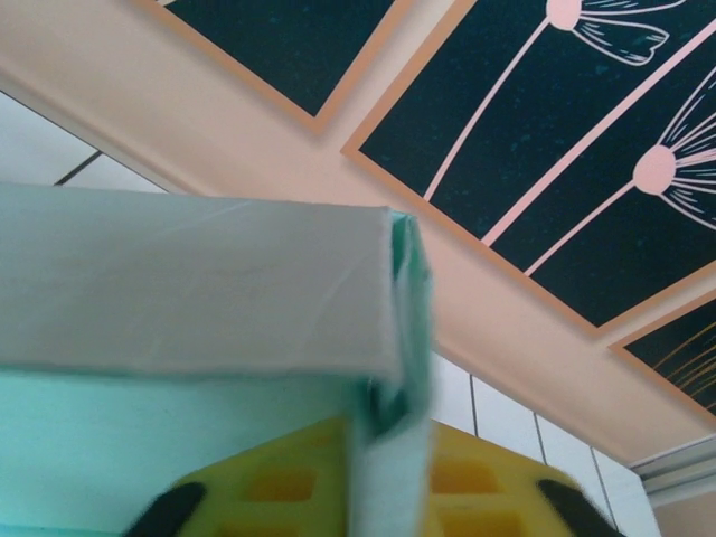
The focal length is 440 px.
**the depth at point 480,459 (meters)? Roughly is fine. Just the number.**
0.07

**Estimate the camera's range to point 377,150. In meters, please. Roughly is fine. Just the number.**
0.36

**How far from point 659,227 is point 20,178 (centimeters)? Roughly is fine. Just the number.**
49

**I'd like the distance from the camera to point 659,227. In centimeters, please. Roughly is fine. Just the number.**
38

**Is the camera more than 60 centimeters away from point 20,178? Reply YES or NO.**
NO

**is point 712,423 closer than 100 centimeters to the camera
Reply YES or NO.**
YES

